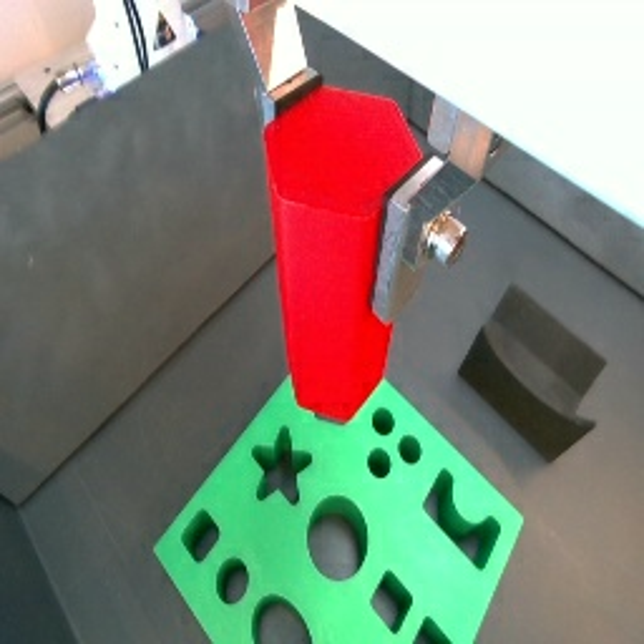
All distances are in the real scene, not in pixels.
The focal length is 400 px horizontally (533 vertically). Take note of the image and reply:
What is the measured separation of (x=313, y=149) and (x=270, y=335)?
36.1cm

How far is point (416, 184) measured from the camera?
10.9 centimetres

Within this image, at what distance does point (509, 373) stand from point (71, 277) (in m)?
0.448

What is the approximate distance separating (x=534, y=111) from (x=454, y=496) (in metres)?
0.334

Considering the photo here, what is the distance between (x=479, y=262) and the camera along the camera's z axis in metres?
0.539

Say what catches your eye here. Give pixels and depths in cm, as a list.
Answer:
- green block (340, 542): 38.0 cm

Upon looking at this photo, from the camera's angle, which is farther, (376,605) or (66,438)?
(66,438)

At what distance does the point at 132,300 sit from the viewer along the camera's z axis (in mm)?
427

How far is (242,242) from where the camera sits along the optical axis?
1.635 ft

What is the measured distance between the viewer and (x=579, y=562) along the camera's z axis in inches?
15.01

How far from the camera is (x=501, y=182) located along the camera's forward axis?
0.595 metres

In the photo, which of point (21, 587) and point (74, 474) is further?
point (74, 474)

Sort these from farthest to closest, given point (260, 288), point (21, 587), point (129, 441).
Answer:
1. point (260, 288)
2. point (129, 441)
3. point (21, 587)

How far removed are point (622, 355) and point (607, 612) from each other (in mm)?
235

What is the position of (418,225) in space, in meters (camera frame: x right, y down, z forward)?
(0.028, -0.020, 0.106)

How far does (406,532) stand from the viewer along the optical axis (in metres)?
0.342

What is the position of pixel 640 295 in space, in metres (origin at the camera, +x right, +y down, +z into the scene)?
(0.436, -0.029, 0.522)

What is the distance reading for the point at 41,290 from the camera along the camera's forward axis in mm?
372
